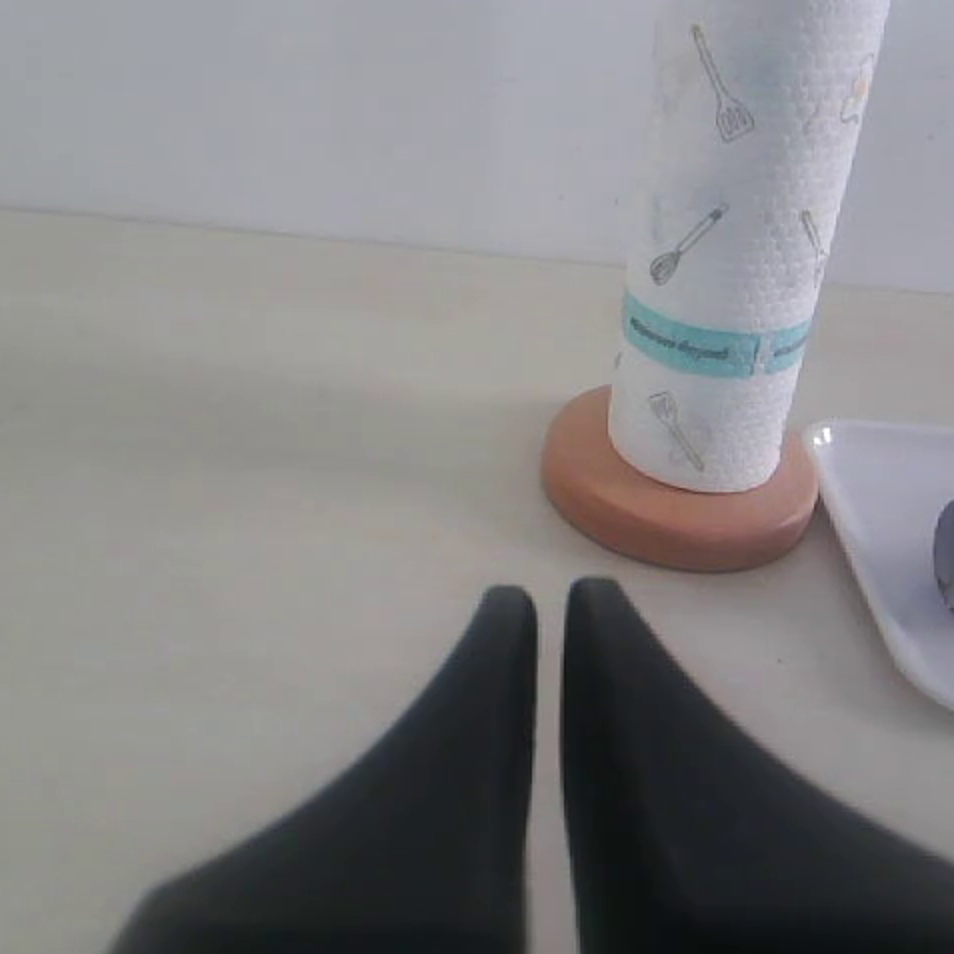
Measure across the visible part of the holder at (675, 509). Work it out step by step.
True size ≈ 11.9 cm
Opposite edges: (543, 455), (811, 521)
Apparent size = √((811 − 543)² + (521 − 455)²) = 276 px
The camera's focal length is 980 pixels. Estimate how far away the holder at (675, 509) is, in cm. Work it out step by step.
Distance = focal length × true size / apparent size = 980 × 11.9 / 276 = 42.3 cm
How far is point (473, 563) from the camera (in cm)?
39.6
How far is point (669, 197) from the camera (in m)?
0.349
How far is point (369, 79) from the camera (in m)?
0.603
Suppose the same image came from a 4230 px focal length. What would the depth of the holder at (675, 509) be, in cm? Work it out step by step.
Distance = focal length × true size / apparent size = 4230 × 11.9 / 276 = 182.4 cm
